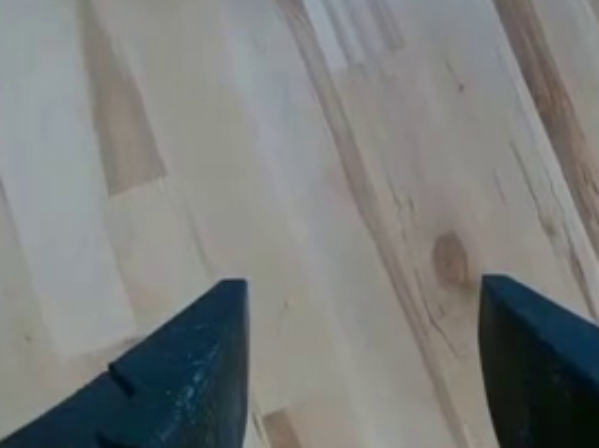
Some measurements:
depth from camera for the surface at (14, 303)
(Unit: metres) -> Estimated at 0.36 m.
Along the viewing direction, how far away is the surface at (197, 431) (metres)? -> 0.07 m from the camera.
what is distance of the surface at (228, 195) to the camera
(Unit: metres) -> Looks like 0.36 m.
What's the 3D distance the surface at (140, 246) to the surface at (151, 18) (metres)? -> I get 0.12 m.
From this vantage point, how far off is the surface at (533, 113) (metres)? -> It's about 0.35 m away.
Give me the direct distance from the surface at (14, 303) to the surface at (533, 113). (Unit: metres) -> 0.28 m or so.
